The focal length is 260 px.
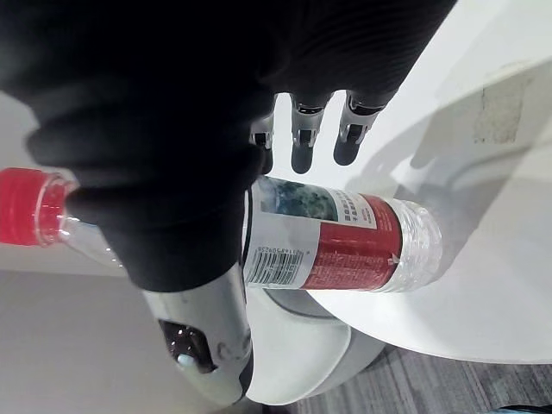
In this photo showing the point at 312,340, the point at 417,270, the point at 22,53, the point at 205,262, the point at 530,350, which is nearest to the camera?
the point at 22,53

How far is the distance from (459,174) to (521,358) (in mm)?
89

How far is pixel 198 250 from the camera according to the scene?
0.202ft

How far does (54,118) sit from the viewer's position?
0.157 feet

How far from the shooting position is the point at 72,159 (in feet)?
0.164

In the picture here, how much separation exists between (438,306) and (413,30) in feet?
0.472

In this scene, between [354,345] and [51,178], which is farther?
[354,345]

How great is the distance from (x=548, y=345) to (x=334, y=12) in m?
0.148

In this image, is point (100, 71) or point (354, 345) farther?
point (354, 345)

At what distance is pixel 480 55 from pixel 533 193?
0.069 meters

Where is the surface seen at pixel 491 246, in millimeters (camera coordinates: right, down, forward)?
(105, 14, 124)

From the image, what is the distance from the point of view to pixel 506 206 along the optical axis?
0.116m

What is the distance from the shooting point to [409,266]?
15.5 centimetres

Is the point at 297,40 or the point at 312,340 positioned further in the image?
the point at 312,340

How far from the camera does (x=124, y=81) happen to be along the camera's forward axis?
4.4 cm

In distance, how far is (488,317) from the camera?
126 millimetres

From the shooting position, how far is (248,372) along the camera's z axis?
0.091 m

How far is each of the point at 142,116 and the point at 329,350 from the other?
0.611 meters

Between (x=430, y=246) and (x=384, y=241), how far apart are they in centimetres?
2.8

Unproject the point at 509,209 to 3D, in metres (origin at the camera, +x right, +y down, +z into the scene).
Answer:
(0.106, -0.003, 0.116)

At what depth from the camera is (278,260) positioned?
0.400ft

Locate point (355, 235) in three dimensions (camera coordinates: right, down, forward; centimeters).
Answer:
(4.6, 1.0, 14.0)

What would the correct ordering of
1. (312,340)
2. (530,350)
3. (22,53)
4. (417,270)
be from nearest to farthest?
(22,53) → (530,350) → (417,270) → (312,340)
